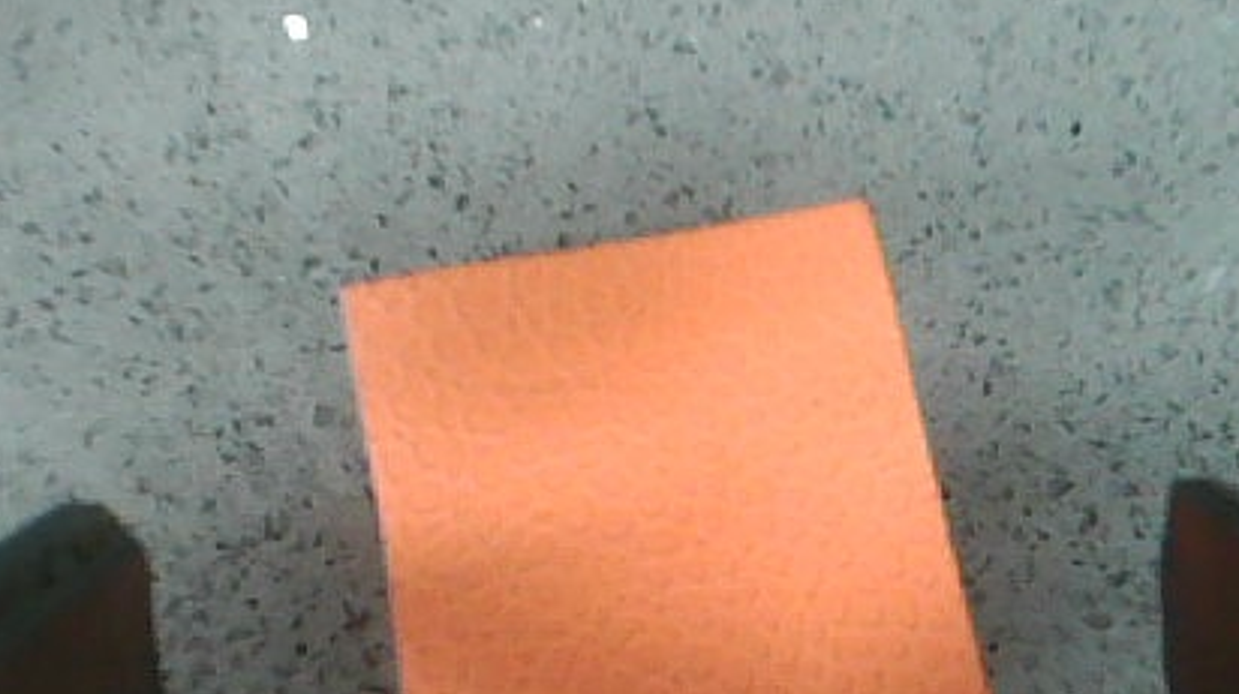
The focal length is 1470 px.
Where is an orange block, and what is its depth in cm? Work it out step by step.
Location: (681, 593)
Endpoints: (392, 581), (933, 481)
Apparent size = √((933 − 392)² + (581 − 481)²) = 550 px
Physical size ≈ 5.6 cm
Distance from the camera = focal length × physical size ÷ apparent size = 1470 × 5.6 ÷ 550 = 15.0 cm
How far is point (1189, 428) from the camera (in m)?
0.225
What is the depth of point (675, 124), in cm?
23.3
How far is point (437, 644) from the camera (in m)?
0.143
